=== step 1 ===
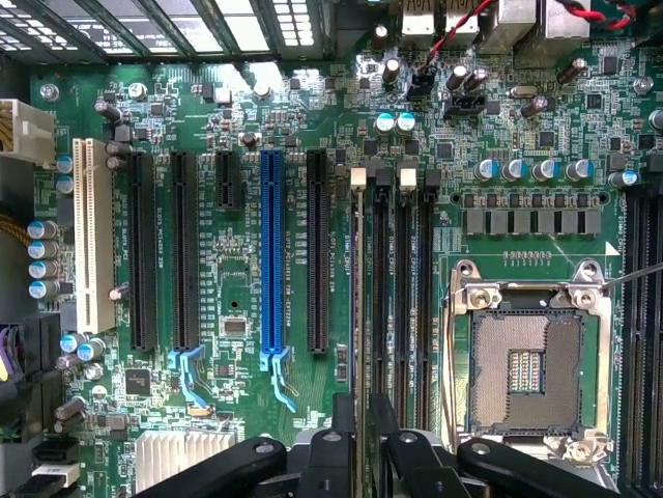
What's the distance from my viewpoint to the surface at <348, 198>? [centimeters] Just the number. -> 18.9
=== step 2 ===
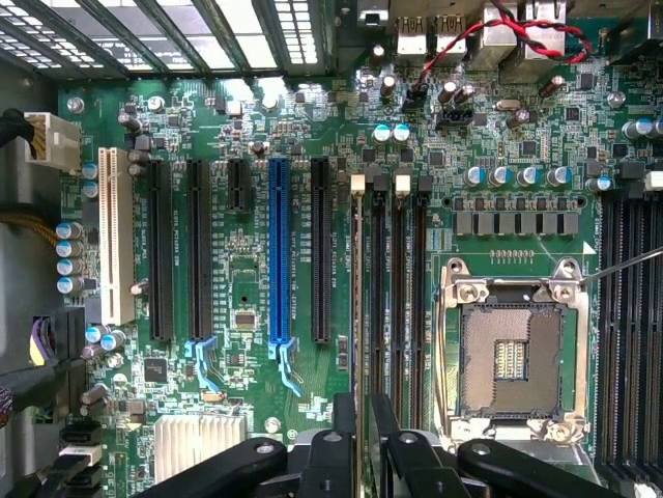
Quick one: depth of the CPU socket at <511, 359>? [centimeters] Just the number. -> 20.6
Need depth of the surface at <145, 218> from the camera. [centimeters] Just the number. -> 21.0
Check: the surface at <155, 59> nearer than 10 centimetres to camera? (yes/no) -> no
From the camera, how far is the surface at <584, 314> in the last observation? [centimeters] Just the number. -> 20.4
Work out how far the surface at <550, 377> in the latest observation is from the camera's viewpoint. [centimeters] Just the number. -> 20.5
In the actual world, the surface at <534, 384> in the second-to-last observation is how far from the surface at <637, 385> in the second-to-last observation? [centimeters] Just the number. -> 4.6
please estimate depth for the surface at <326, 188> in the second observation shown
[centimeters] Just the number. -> 19.9
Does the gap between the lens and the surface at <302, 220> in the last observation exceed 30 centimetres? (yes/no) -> no
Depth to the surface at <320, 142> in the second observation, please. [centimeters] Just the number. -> 20.6
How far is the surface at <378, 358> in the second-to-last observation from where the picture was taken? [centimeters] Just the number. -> 18.9
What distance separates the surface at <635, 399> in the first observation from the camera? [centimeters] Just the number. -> 18.5
